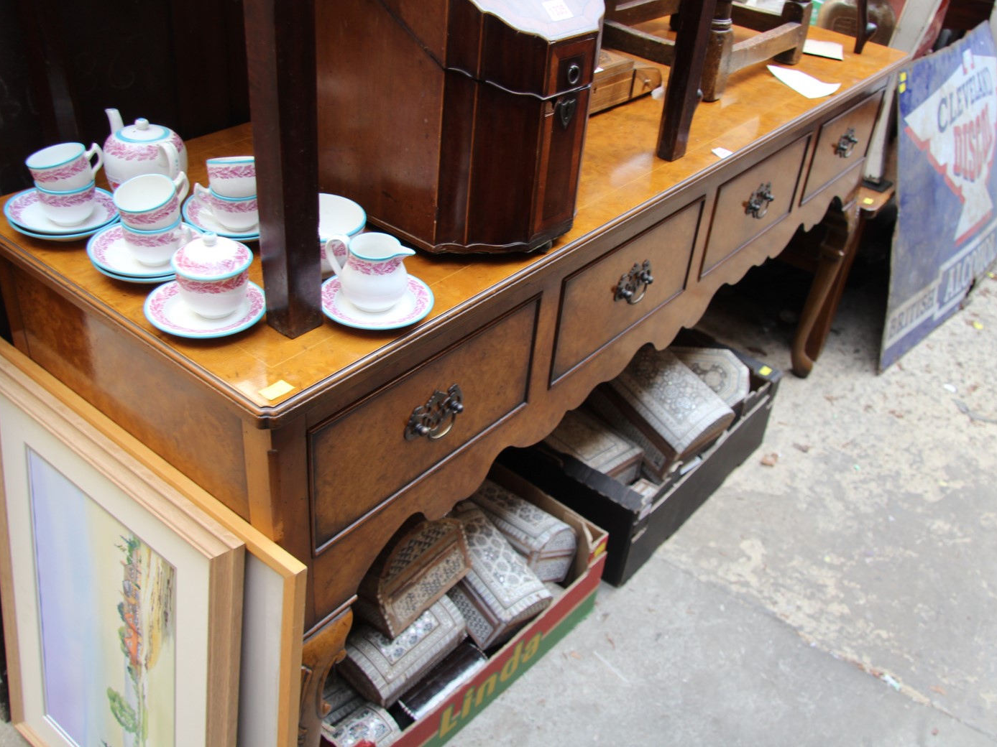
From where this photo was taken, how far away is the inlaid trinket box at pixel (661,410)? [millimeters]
2598 mm
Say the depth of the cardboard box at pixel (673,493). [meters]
2.555 m
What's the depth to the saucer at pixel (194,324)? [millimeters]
1544 mm
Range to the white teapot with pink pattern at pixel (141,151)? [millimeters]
1682 mm
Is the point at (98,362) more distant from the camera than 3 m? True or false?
False
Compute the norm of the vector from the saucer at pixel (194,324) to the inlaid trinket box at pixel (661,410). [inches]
48.5 in
